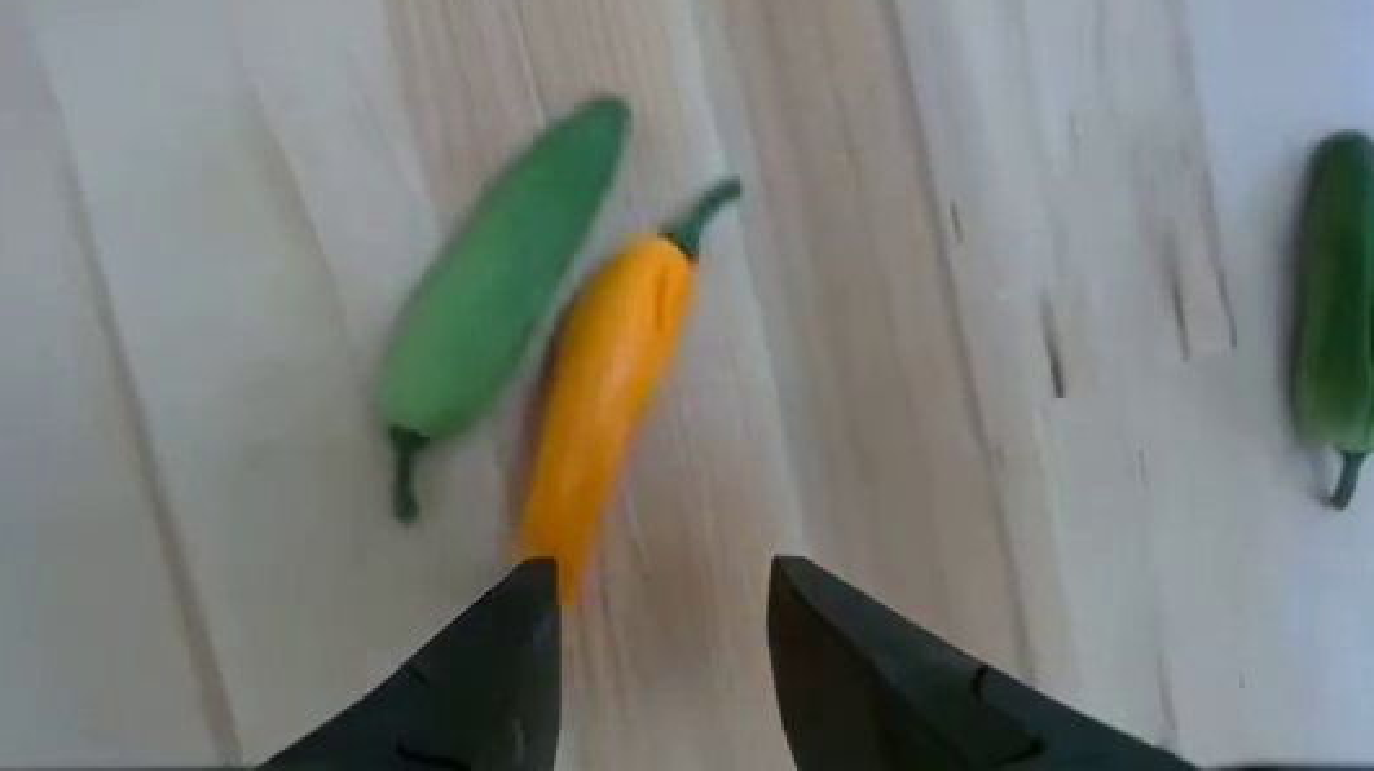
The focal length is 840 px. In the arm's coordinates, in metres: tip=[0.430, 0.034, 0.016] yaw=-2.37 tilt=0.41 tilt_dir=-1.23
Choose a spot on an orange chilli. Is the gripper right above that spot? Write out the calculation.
Orange chilli: at (601, 410)
Spot straight below the gripper: (636, 582)
Offset right in the picture: about -0.008 m
Offset up in the picture: about 0.025 m
Picture right, in the arm's axes = (cos(yaw), sin(yaw)) = (cos(-2.37), sin(-2.37)) = (-0.717, -0.697)
Picture up, in the arm's axes = (-sin(yaw), cos(yaw)) = (0.697, -0.717)
Move = offset right * picture right + offset up * picture up = -0.008 * (-0.717, -0.697) + 0.025 * (0.697, -0.717) = (0.023, -0.012) m
New position = tip + move = (0.430, 0.034) + (0.023, -0.012) = (0.453, 0.022) m
Length of the move = sqrt(0.023^2 + (-0.012)^2) = 0.026 m
Lined up (within 0.02 m)? 0.026 >= 0.02, so no
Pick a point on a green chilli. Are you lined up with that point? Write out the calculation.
Green chilli: at (505, 270)
Spot straight below the gripper: (636, 582)
Offset right in the picture: about -0.021 m
Offset up in the picture: about 0.041 m
Picture right, in the arm's axes = (cos(yaw), sin(yaw)) = (cos(-2.37), sin(-2.37)) = (-0.717, -0.697)
Picture up, in the arm's axes = (-sin(yaw), cos(yaw)) = (0.697, -0.717)
Move = offset right * picture right + offset up * picture up = -0.021 * (-0.717, -0.697) + 0.041 * (0.697, -0.717) = (0.044, -0.015) m
New position = tip + move = (0.430, 0.034) + (0.044, -0.015) = (0.474, 0.019) m
Length of the move = sqrt(0.044^2 + (-0.015)^2) = 0.046 m
Lined up (within 0.02 m)? 0.046 >= 0.02, so no
